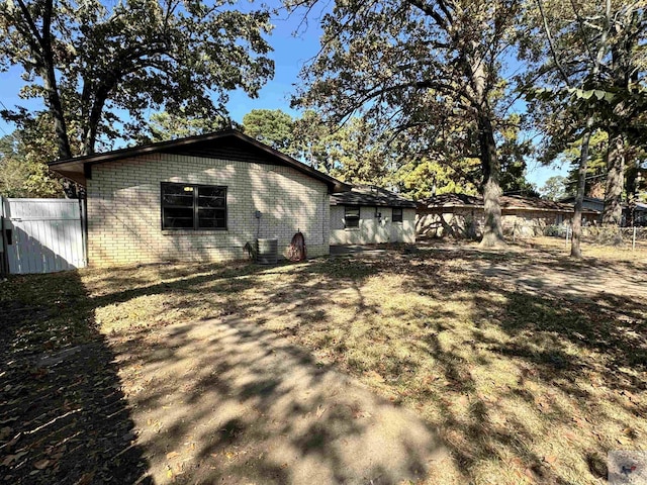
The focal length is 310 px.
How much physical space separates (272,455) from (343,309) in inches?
130

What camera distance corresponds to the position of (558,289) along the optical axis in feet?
23.0

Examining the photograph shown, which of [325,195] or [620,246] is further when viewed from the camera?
[620,246]

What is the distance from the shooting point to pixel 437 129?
14781 millimetres

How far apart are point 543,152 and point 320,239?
14.2m

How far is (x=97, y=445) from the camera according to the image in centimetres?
222

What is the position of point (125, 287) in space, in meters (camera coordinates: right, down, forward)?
(-4.26, 0.97, 6.66)

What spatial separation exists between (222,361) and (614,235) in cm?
2102

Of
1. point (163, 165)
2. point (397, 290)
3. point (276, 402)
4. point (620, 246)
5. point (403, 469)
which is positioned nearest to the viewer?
point (403, 469)

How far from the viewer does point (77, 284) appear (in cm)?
694

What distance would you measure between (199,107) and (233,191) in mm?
8125

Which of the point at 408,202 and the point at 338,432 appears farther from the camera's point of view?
the point at 408,202

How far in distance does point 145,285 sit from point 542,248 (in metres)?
18.4

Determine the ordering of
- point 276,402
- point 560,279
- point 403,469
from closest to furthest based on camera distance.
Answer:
point 403,469
point 276,402
point 560,279

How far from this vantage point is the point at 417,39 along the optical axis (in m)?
12.9

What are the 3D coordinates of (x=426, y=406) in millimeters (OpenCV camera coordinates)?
(895, 1433, 2695)

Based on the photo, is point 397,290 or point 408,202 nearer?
point 397,290

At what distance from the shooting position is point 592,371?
132 inches

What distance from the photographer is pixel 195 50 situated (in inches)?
536

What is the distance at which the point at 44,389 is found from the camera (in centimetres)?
294

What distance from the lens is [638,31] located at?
43.0ft

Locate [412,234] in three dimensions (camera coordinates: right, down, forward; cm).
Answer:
(604, -51, 2084)

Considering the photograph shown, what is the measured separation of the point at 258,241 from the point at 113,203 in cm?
436
